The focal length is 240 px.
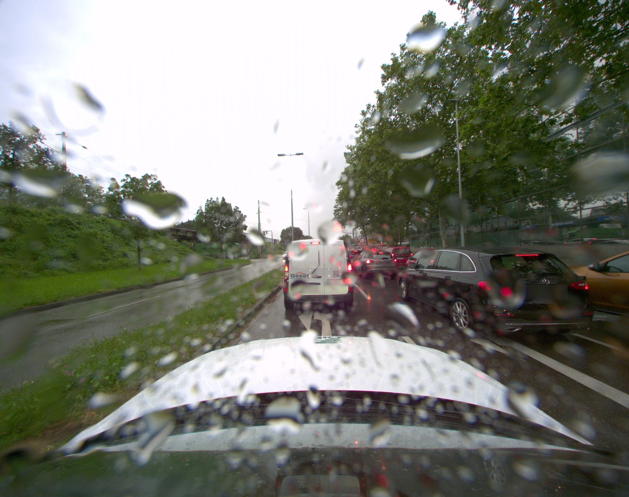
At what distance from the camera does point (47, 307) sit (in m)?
8.22

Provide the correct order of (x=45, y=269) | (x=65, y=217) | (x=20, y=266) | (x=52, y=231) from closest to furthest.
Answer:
1. (x=20, y=266)
2. (x=45, y=269)
3. (x=52, y=231)
4. (x=65, y=217)

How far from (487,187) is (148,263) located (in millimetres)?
28645

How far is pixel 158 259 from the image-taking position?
24.0 meters

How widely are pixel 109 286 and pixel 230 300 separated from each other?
369 inches

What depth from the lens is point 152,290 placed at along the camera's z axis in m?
13.6

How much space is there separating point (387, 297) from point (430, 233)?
109 feet

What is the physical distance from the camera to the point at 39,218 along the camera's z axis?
20.2 meters

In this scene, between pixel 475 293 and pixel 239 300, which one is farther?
pixel 239 300

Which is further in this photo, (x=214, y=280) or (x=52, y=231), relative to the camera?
(x=52, y=231)

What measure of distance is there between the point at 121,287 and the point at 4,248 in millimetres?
11255

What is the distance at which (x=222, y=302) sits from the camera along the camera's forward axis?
19.4 ft

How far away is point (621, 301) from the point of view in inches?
161

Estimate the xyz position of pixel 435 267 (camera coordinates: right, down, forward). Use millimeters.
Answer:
(2617, 452, 5262)

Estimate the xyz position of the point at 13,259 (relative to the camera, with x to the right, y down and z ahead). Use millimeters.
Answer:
(-18660, 735, 14394)

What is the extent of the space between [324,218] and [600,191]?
33.8m

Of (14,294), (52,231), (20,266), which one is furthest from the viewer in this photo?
(52,231)

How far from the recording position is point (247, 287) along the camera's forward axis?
8.40m

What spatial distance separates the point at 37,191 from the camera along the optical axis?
52817 millimetres

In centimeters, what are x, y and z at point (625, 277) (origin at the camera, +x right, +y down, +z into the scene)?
(527, 52, 405)

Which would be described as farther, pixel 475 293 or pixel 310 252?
pixel 310 252

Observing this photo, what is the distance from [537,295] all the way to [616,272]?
2.08 meters

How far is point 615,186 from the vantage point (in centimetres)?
1870
